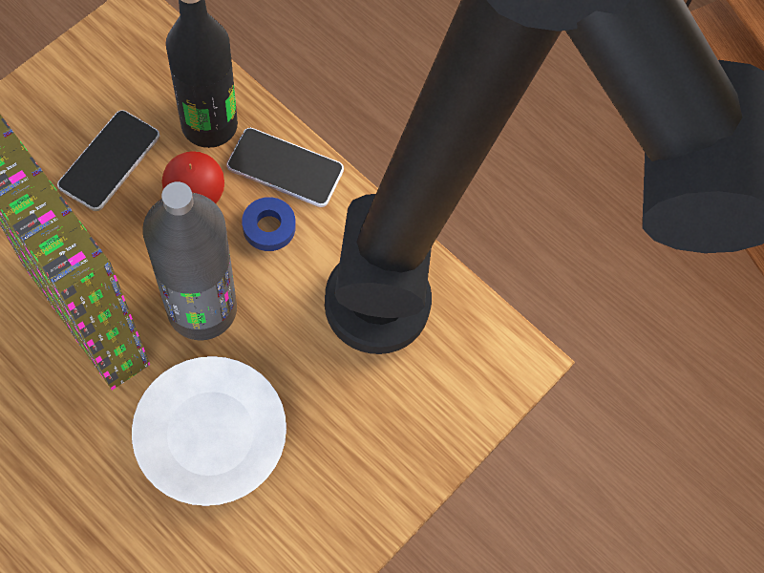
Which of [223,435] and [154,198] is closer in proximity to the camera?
[223,435]

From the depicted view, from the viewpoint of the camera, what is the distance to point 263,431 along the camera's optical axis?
53.09 inches

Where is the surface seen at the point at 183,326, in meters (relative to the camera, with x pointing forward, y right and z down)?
(1.357, -0.240, 0.048)

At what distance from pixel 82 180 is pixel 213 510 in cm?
46.7

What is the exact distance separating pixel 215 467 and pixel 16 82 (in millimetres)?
602

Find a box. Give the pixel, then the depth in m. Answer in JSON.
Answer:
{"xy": [66, 264], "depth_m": 1.084}

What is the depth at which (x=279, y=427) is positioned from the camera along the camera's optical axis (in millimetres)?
1341

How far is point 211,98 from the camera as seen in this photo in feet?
4.56

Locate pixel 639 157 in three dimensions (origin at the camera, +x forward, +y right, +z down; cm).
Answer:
(257.6, 59.1, -29.7)

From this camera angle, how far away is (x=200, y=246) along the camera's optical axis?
1.17 m

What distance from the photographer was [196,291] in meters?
1.25

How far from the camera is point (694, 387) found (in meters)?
2.37

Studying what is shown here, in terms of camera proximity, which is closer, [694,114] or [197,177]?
[694,114]

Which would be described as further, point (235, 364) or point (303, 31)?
point (303, 31)

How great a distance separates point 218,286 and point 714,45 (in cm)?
146.1

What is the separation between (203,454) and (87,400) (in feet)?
0.52

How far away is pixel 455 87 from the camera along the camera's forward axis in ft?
2.94

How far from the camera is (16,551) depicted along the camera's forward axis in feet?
4.21
